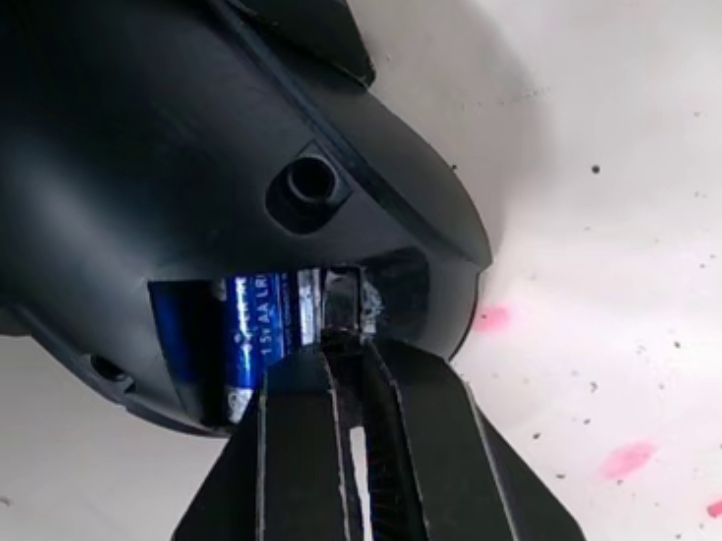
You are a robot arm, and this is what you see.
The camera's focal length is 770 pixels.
Operator: Could you check which is nearer to the camera, the spot at x=642, y=498 or the blue battery at pixel x=239, y=339? Answer in a sentence.
Robot: It's the blue battery at pixel x=239, y=339.
Operator: Say how far the spot at x=634, y=46 is from the blue battery at pixel x=239, y=339. Tell me briefly.
Robot: About 6.9cm apart.
Operator: Along the optical axis, what's the offset from the spot at x=349, y=313 to the spot at x=705, y=449? Tell me briefly.
Robot: 2.9cm, approximately.
Operator: Who's closer to the camera, the spot at x=0, y=319 or the spot at x=423, y=520? Answer in a sentence.
Robot: The spot at x=423, y=520 is closer.
